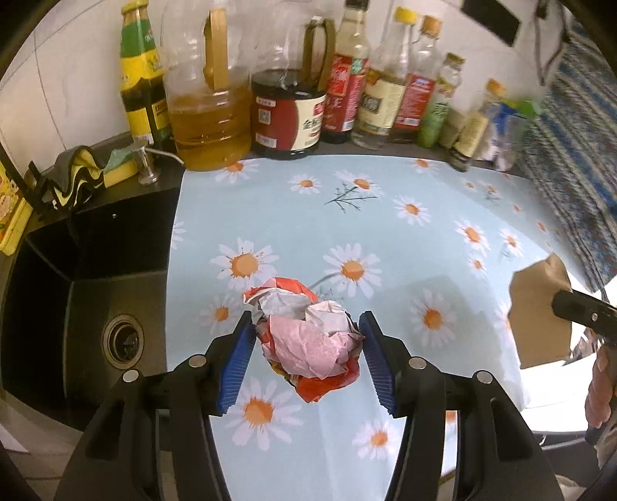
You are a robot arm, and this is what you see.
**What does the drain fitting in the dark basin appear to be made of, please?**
Shiny metal

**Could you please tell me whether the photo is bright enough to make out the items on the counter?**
Yes, the scene is lit well enough to see the items clearly.

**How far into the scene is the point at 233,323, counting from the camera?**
7.6 inches

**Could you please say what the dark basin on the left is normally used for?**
Washing dishes or food

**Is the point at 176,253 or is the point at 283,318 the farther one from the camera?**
the point at 176,253

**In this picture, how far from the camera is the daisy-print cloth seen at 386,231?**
10.4 inches

